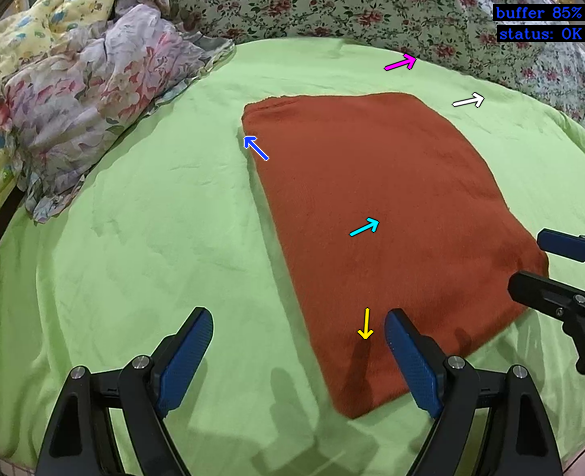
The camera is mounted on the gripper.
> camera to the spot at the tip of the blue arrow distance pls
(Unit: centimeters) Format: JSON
{"answer_cm": 28.5}
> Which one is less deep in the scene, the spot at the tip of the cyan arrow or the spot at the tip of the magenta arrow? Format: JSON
{"answer": "spot at the tip of the cyan arrow"}
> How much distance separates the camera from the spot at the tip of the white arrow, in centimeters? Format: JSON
{"answer_cm": 34.6}
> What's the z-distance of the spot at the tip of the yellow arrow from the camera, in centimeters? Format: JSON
{"answer_cm": 14.0}
